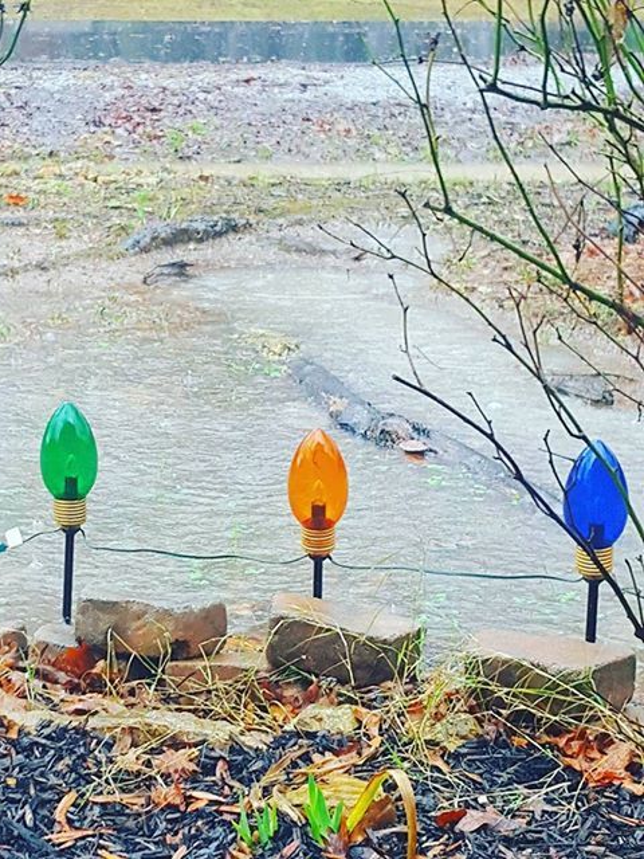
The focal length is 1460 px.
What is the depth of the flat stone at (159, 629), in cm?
332.0
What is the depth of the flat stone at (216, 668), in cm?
327.7
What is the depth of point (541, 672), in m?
3.070
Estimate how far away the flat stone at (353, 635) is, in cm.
323.4
